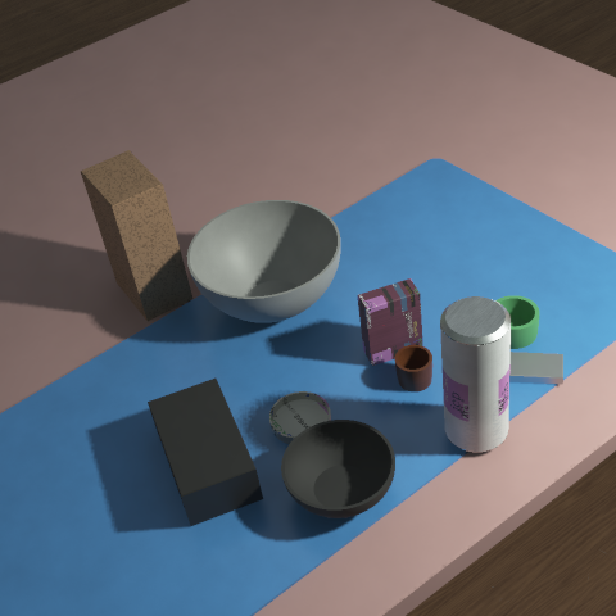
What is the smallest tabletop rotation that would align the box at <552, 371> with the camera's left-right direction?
Approx. 10 deg.

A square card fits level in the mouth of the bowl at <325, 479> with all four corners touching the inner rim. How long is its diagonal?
Approx. 86 mm.

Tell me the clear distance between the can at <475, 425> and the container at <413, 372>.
Approx. 37 mm.

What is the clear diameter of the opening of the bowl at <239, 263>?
Approx. 143 mm.

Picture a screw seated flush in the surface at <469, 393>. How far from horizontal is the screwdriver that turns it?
Approx. 0 deg.

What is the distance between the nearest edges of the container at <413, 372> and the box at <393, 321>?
Approx. 15 mm.

